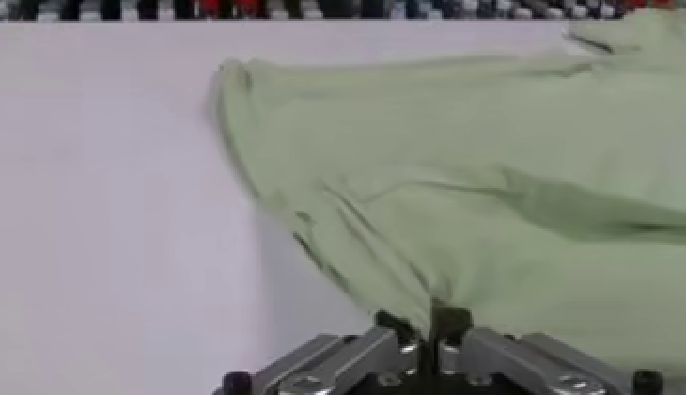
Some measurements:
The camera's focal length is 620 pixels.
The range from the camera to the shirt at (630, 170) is 36.5 centimetres.
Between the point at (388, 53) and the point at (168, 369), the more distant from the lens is the point at (388, 53).
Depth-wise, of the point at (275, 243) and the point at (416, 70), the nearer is the point at (275, 243).
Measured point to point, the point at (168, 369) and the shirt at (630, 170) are 28.2 centimetres apart.
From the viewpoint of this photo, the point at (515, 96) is 43.6 centimetres away.
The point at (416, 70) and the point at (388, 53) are 4.3 centimetres apart.
